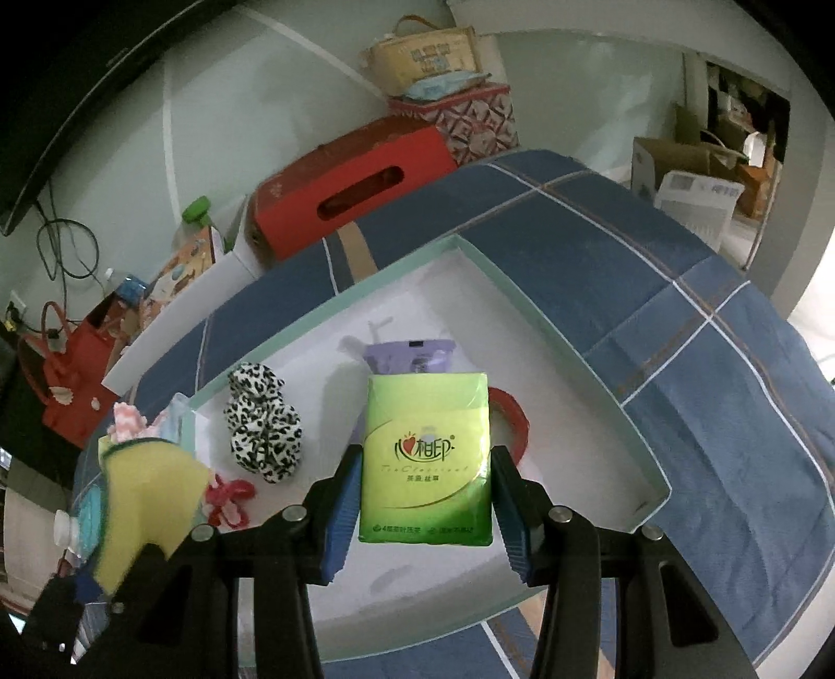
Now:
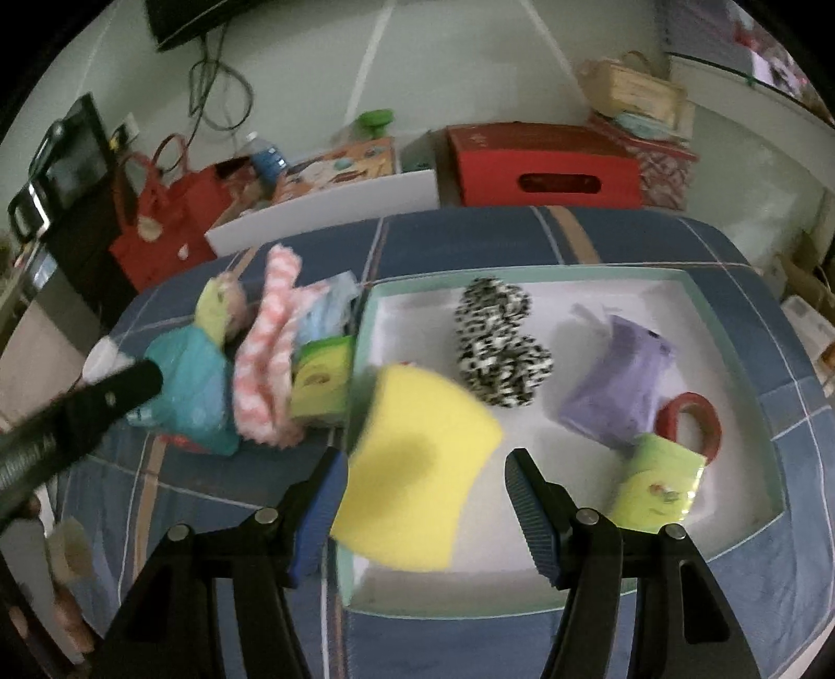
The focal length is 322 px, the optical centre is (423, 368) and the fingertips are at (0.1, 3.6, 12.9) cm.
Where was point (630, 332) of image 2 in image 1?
[374, 357]
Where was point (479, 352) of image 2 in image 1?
[242, 442]
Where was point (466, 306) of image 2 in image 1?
[233, 399]
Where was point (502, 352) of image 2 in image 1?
[261, 434]
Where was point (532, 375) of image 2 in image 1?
[281, 448]
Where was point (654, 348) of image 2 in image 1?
[405, 366]
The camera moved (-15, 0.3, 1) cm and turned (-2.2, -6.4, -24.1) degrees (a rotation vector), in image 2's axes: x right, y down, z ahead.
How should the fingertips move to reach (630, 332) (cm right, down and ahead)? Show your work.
Match in image 1: (374, 357)
Lens distortion: too large to triangulate
Depth by eye ~ 19.4 cm
Right of the camera ~ 14.8 cm
Down from the camera ~ -2.6 cm
Offset = (right, down, depth) - fingertips = (14.8, -2.6, 19.4) - (0.1, 3.6, 12.9) = (14.7, -6.2, 6.5) cm
Between the fingers? no
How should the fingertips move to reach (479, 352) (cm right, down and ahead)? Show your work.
Match in image 1: (242, 442)
Lens distortion: too large to triangulate
Depth by eye ~ 19.6 cm
Right of the camera = (x - centre x) * depth / focal length = (479 - 423) * 19.6 / 322 = 3.4 cm
Down from the camera = (y - centre y) * depth / focal length = (352 - 368) * 19.6 / 322 = -1.0 cm
Offset = (right, down, depth) - fingertips = (3.4, -1.0, 19.6) - (0.1, 3.6, 12.9) = (3.3, -4.6, 6.7) cm
Between the fingers? no
